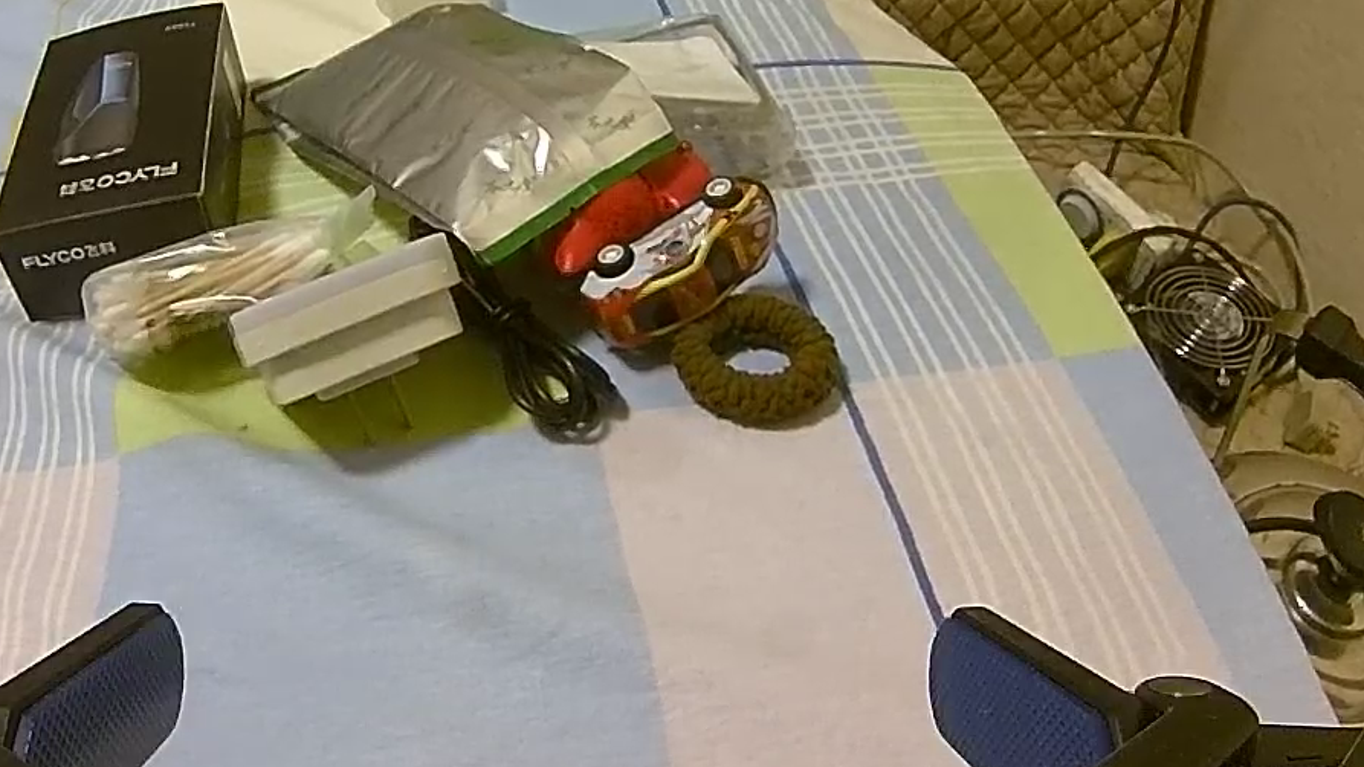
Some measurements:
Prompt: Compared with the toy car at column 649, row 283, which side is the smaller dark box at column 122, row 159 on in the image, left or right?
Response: Left.

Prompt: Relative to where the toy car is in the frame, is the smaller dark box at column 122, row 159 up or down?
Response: Up.

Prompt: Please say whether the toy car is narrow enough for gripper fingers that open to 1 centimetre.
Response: No.

